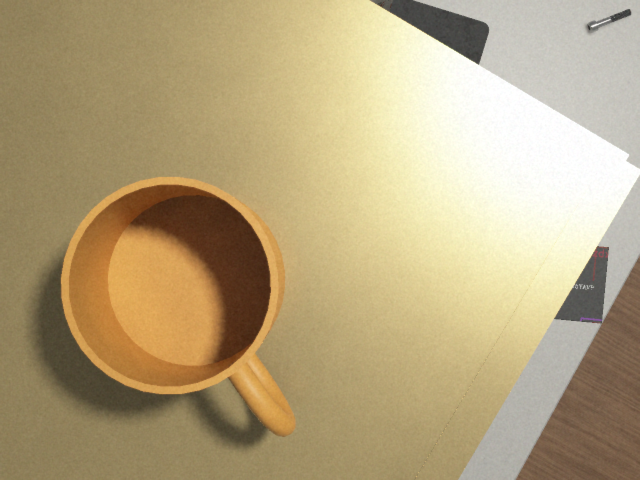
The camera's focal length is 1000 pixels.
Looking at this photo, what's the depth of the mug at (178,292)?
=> I'd estimate 18.5 in.
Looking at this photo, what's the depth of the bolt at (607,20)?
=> I'd estimate 44.2 in.
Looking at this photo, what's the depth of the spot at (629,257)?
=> I'd estimate 44.4 in.
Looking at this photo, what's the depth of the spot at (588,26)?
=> I'd estimate 44.4 in.
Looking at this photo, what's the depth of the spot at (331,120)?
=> I'd estimate 18.7 in.
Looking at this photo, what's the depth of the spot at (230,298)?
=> I'd estimate 18.5 in.
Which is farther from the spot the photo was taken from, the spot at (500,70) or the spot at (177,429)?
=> The spot at (500,70) is more distant.
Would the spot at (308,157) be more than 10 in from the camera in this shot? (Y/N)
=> Y
